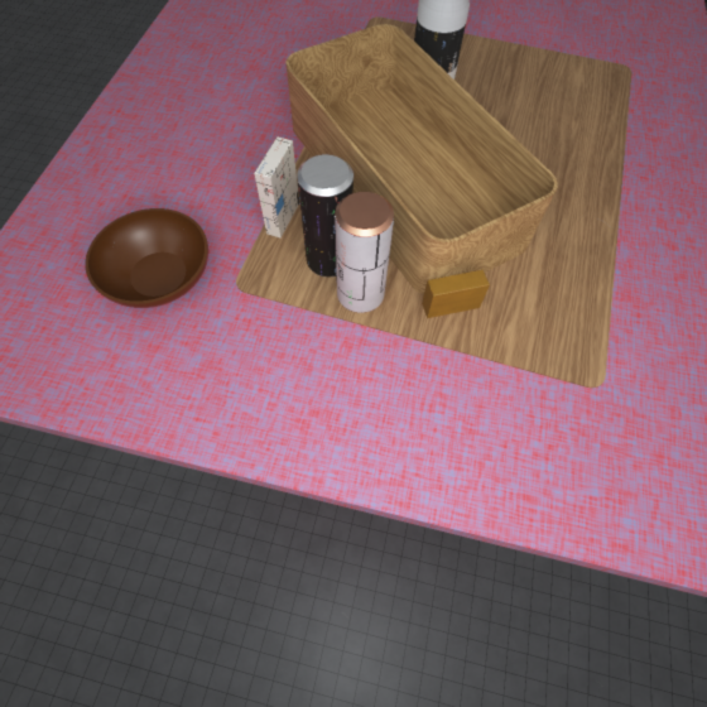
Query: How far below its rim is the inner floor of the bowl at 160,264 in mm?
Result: 36mm
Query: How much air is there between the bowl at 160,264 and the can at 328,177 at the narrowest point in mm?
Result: 104mm
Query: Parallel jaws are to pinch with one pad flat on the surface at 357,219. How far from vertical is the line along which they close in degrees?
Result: 0°
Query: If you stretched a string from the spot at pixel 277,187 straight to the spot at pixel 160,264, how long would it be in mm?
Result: 163mm
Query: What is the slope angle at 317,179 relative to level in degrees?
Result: 0°
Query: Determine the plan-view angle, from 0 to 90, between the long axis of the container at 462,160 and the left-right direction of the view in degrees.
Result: 60°
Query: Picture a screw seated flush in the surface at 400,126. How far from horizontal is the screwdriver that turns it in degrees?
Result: 90°
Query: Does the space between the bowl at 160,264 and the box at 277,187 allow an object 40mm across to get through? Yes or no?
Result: Yes
